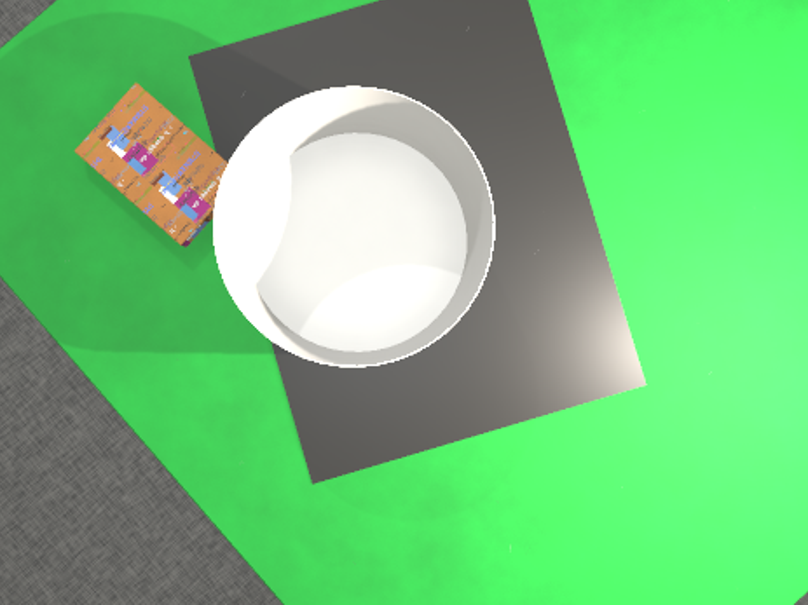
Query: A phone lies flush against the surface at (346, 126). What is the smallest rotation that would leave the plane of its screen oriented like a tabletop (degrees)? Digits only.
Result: 85
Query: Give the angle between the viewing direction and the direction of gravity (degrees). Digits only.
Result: 3
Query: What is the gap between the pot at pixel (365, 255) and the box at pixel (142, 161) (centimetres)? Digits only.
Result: 1.5
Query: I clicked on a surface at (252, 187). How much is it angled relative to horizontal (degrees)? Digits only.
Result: 86
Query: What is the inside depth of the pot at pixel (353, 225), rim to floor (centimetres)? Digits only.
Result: 11.8
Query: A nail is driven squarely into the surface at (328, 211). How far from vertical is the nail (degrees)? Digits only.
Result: 0
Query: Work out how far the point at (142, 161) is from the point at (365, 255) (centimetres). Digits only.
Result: 22.9
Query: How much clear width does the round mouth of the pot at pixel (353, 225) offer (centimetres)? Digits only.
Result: 22.0
